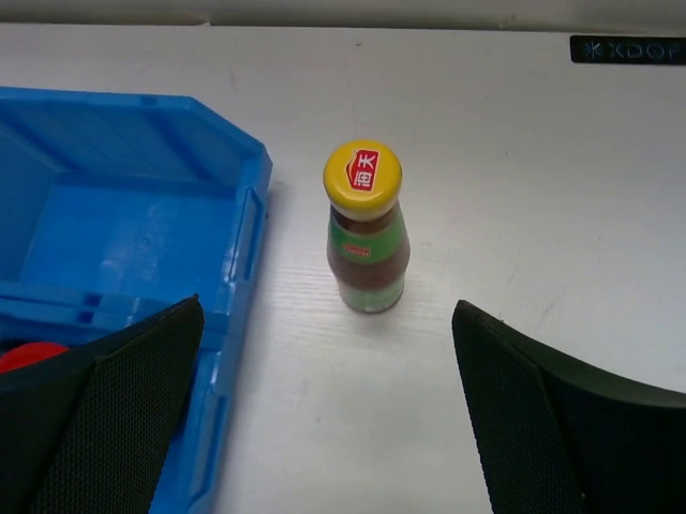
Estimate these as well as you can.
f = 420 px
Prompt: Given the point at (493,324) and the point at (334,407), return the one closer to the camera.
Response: point at (493,324)

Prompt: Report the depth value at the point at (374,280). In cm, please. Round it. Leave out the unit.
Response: 25

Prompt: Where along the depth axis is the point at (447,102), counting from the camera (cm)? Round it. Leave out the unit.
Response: 40

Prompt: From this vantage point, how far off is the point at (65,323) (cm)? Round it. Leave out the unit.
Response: 25

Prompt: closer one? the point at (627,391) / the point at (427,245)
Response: point at (627,391)

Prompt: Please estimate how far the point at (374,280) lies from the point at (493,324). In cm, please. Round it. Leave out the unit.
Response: 13

